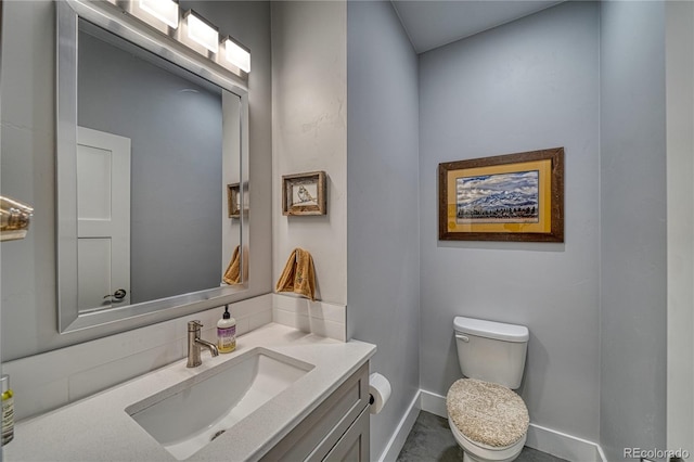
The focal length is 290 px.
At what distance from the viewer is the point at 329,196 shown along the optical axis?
4.32 ft

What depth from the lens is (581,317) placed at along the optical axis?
166cm

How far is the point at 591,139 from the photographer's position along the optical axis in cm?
164

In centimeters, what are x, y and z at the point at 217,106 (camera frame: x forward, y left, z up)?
(127, 56, 54)

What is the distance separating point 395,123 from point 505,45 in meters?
0.91

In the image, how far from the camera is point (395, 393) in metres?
1.69

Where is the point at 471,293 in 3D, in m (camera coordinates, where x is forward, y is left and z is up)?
(1.95, -0.83, -0.42)

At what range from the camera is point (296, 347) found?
120 cm

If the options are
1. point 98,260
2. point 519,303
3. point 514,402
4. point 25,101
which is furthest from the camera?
point 519,303

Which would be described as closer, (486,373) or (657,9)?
(657,9)

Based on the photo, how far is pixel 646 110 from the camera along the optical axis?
1130 millimetres

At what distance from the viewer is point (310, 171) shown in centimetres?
136

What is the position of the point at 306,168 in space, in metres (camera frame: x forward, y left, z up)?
(1.38, 0.19, 0.29)

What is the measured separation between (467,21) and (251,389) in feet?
7.65

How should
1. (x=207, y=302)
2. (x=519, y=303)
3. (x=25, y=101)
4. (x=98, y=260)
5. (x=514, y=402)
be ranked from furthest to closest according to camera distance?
(x=519, y=303) → (x=514, y=402) → (x=207, y=302) → (x=98, y=260) → (x=25, y=101)

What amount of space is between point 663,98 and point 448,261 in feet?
4.20

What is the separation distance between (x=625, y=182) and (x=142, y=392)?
2.07m

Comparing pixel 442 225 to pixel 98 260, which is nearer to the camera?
pixel 98 260

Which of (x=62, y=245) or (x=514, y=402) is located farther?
(x=514, y=402)

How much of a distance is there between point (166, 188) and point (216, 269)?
0.39 meters

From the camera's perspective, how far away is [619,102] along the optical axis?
4.53ft

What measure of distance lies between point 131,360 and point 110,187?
579 millimetres

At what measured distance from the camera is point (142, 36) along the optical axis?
103 centimetres
